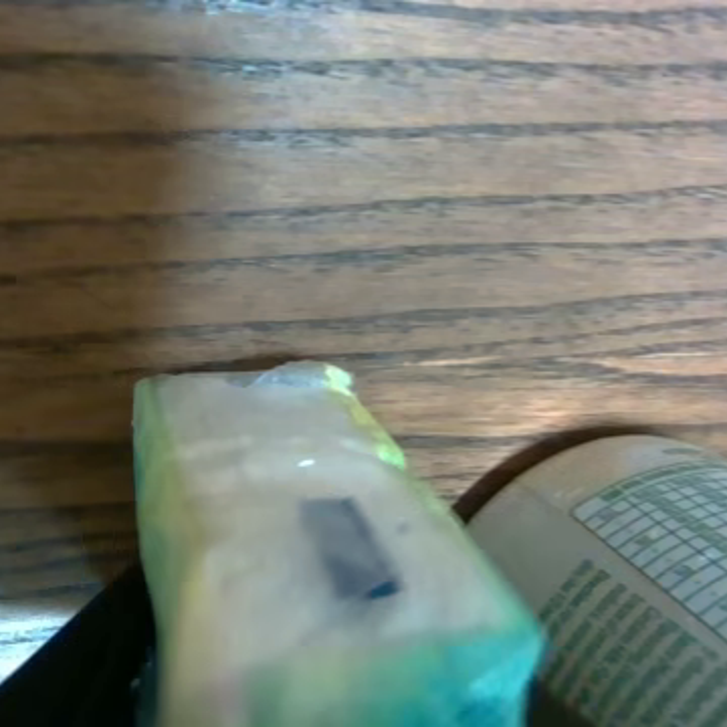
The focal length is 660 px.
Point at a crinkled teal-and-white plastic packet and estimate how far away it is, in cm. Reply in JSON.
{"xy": [344, 618], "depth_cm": 6.1}
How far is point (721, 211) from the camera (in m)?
0.101
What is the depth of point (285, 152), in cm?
7.9
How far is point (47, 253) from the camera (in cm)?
7.6
